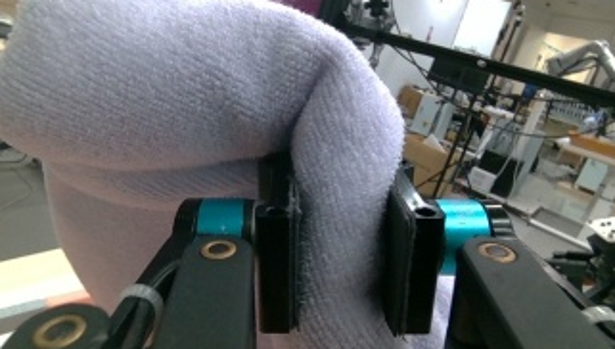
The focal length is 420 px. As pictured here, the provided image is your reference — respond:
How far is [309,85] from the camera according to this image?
0.298 ft

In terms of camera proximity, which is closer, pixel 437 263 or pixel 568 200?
pixel 437 263

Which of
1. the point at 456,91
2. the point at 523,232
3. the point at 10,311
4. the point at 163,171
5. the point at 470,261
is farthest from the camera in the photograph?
the point at 456,91

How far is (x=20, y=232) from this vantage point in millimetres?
1437

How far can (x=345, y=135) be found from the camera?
8.8cm

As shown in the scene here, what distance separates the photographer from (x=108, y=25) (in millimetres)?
84

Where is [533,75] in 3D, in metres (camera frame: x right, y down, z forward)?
(0.608, -0.267, 1.131)

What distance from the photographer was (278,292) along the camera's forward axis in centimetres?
7.9

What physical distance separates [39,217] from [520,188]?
3.597m

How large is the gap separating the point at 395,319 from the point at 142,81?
0.232ft

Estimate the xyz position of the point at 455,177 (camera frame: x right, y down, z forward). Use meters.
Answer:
(1.107, 0.019, 3.172)

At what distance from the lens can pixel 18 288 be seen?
1.289ft

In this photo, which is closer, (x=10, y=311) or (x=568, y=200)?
(x=10, y=311)

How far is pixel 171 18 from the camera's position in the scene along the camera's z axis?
8.8cm

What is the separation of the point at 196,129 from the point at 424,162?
10.553 ft

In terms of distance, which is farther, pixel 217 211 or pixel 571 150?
pixel 571 150

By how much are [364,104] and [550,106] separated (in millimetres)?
3949

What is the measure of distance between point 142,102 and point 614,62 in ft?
12.540

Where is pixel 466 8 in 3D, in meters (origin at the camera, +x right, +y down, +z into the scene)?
(1.660, -1.737, 4.348)

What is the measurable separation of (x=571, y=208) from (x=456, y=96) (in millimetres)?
1415

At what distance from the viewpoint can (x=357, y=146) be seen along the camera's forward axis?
3.46 inches

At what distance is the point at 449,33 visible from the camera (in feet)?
14.502

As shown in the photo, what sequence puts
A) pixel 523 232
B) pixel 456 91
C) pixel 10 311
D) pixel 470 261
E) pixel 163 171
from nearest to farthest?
1. pixel 470 261
2. pixel 163 171
3. pixel 10 311
4. pixel 523 232
5. pixel 456 91
